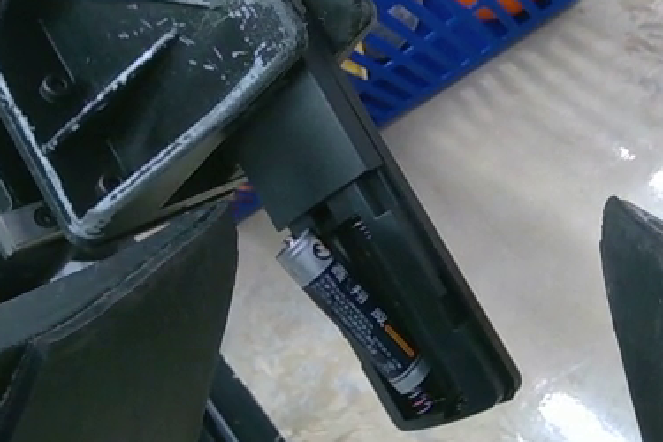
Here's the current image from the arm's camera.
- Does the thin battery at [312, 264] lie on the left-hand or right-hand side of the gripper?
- Left, judging by the image.
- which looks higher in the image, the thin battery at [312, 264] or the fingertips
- The fingertips are higher in the image.
